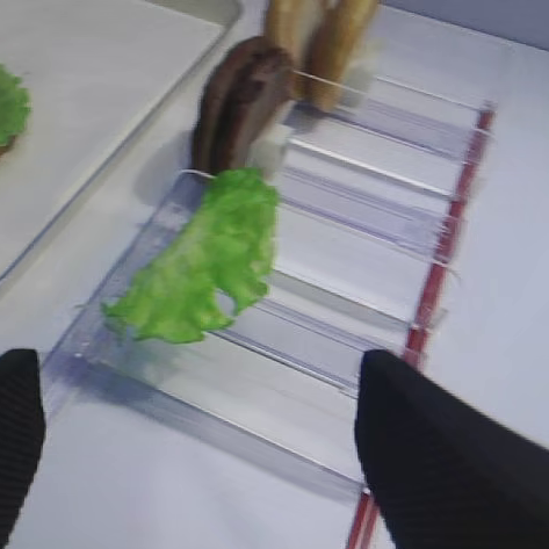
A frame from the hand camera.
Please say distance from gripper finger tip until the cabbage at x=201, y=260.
Roughly 15.3 cm

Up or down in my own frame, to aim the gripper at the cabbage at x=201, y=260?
Down

